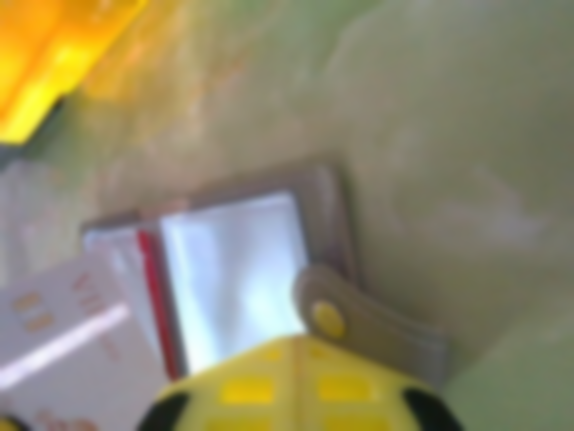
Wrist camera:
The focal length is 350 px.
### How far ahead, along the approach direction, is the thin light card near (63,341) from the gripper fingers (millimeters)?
About 25 millimetres.

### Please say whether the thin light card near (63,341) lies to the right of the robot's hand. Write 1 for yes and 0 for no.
0

